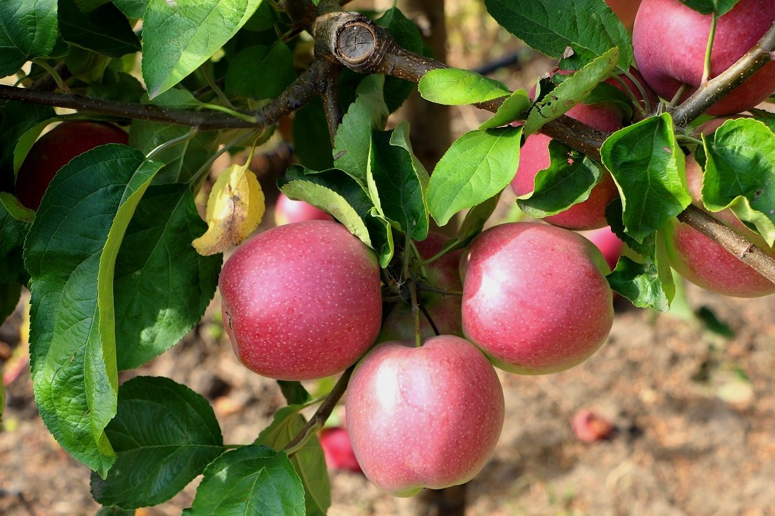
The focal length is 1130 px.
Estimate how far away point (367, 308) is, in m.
0.516
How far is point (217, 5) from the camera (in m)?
0.474
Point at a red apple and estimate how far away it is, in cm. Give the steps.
Position in the image: (301, 301)
Endpoints: (231, 340), (375, 259)
Apparent size = sqrt((375 - 231)^2 + (340 - 259)^2) = 165 px
Physical size: about 7.5 cm
Distance = focal length * physical size / apparent size = 1130 * 7.5 / 165 = 51.4 cm
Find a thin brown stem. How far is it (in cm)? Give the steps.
Position in the image: (322, 411)
Endpoints: (289, 453), (354, 365)
Apparent size = sqrt((354 - 289)^2 + (453 - 365)^2) = 109 px
Physical size: about 5.4 cm
Distance = focal length * physical size / apparent size = 1130 * 5.4 / 109 = 56.0 cm
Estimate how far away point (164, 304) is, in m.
0.538
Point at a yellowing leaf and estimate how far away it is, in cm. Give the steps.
Position in the image: (232, 210)
Endpoints: (208, 255), (249, 160)
Apparent size = sqrt((249 - 208)^2 + (255 - 160)^2) = 103 px
Physical size: about 4.9 cm
Distance = focal length * physical size / apparent size = 1130 * 4.9 / 103 = 53.8 cm
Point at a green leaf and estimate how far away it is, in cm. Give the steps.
Position in the image: (80, 295)
Endpoints: (68, 450), (93, 148)
Apparent size = sqrt((93 - 68)^2 + (450 - 148)^2) = 303 px
Physical size: about 13.2 cm
Distance = focal length * physical size / apparent size = 1130 * 13.2 / 303 = 49.2 cm
